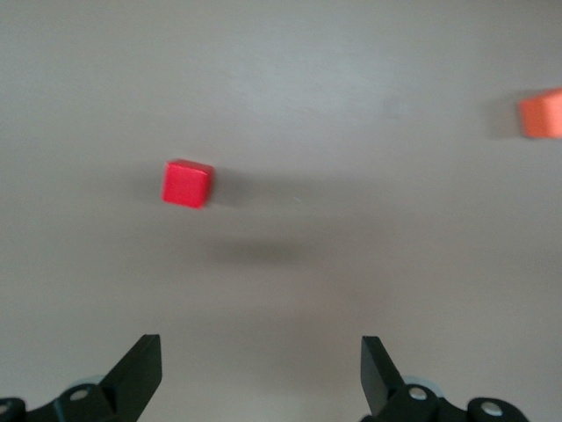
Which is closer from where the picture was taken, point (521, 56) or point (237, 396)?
point (521, 56)

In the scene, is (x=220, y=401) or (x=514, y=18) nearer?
(x=514, y=18)

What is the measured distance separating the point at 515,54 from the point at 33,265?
27.84 inches

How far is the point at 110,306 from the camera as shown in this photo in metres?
0.505

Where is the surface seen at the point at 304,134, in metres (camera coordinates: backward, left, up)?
(-0.443, -0.027, 0.104)

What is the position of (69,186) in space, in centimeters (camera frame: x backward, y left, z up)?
(-45.6, 28.9, 3.8)

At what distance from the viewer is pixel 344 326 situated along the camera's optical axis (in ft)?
1.710

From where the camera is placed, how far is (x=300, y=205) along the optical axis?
468mm

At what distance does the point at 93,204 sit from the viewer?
463 mm

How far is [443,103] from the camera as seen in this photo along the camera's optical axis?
1.429 feet

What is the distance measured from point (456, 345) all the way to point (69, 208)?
610 millimetres

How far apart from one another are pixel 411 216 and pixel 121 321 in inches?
17.88

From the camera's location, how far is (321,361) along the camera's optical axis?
1.765 feet

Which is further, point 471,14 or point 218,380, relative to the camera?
point 218,380

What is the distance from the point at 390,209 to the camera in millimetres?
472

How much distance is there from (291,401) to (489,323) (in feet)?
1.114

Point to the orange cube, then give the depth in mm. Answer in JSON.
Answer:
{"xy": [542, 114], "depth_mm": 408}

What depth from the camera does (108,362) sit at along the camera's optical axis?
0.531 meters
